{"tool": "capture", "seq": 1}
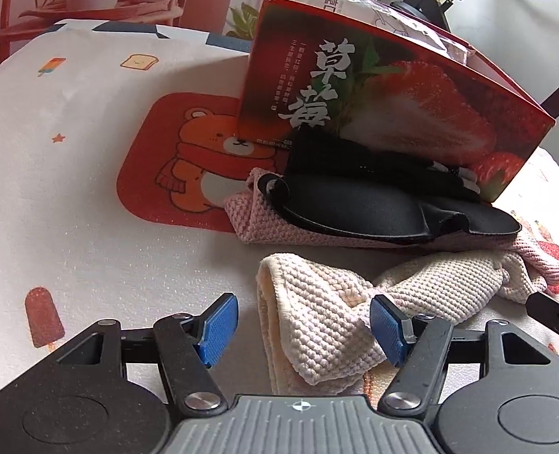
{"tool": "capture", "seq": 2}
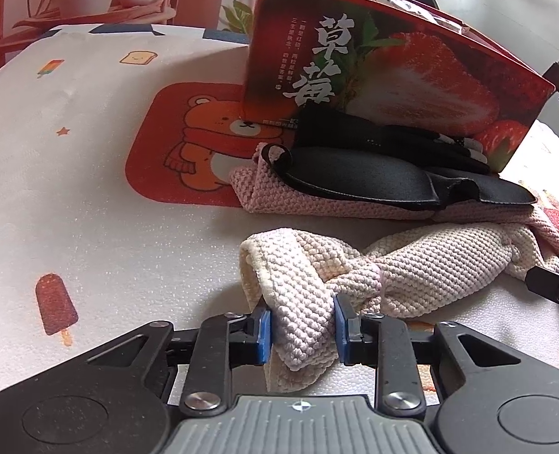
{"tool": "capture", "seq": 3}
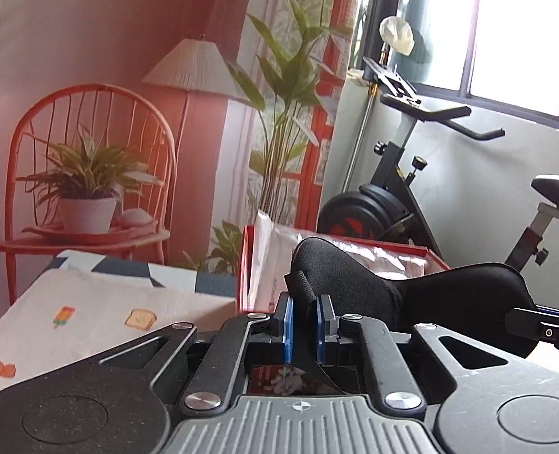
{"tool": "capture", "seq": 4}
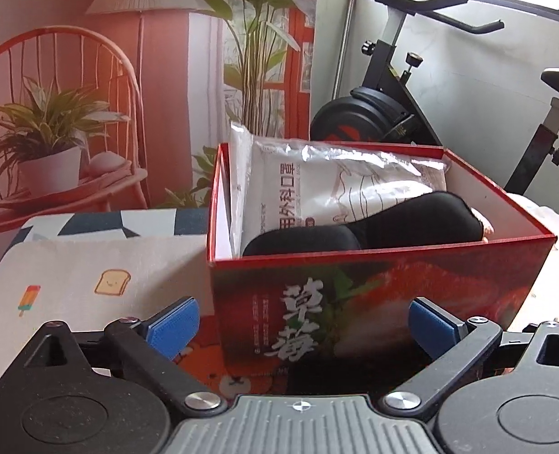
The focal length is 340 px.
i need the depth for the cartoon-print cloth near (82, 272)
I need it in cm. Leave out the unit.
37.3
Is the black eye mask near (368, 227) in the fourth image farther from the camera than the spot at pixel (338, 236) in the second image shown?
yes
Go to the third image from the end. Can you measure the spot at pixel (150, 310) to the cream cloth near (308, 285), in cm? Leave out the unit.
8.4
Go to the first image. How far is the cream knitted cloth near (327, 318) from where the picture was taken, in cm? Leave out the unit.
14.7
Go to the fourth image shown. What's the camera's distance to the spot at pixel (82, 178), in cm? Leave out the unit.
62.6
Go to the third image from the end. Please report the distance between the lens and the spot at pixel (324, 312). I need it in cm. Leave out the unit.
13.3
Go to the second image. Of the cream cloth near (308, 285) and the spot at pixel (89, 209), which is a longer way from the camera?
spot at pixel (89, 209)
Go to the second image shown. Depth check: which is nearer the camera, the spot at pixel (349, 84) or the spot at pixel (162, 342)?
spot at pixel (162, 342)
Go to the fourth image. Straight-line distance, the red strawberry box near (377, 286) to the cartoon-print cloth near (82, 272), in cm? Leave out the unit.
34.8
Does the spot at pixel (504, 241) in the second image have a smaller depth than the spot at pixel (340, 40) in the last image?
yes
